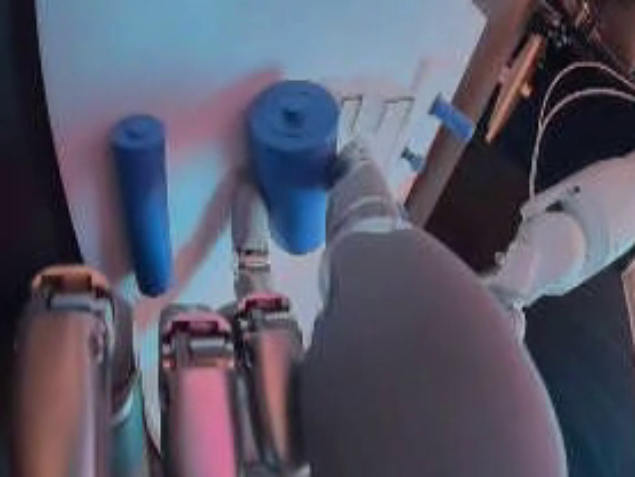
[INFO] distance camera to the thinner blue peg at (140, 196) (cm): 7.6
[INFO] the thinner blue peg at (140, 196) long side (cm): 4.8
